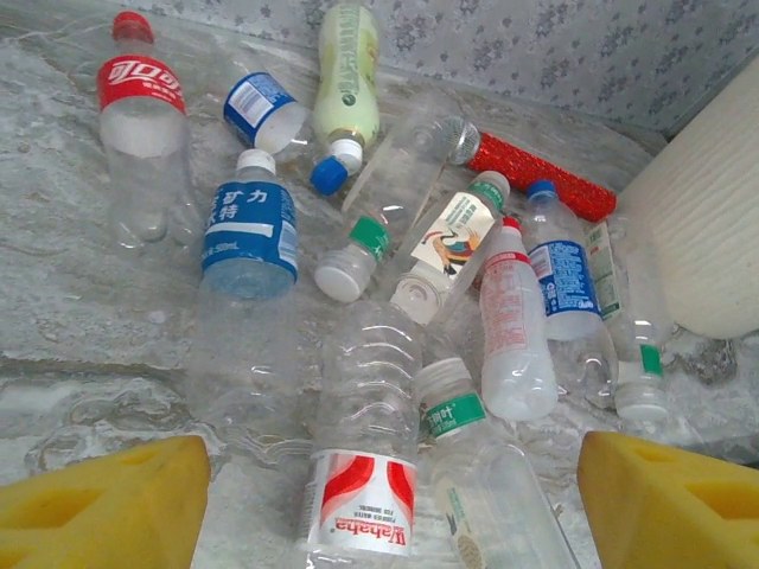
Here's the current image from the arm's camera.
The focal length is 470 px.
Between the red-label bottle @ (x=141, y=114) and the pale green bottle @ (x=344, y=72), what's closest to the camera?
The red-label bottle is nearer the lens.
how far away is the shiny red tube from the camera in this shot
Approximately 51.0 cm.
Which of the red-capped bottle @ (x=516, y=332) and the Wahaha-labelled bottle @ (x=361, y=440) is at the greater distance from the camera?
The farther one is the red-capped bottle.
